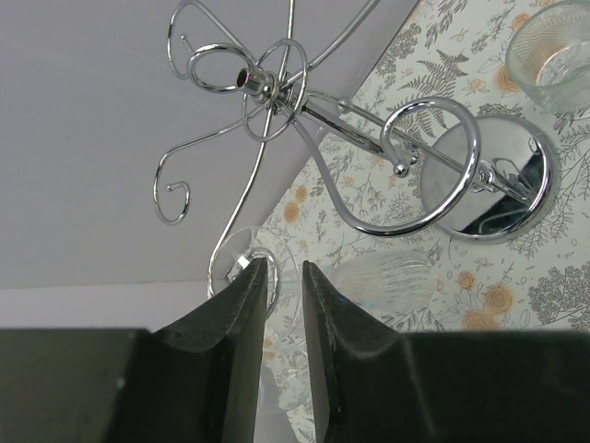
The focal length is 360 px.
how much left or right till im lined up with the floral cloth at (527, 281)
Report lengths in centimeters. right: 25.3
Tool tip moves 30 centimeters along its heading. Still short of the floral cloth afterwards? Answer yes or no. no
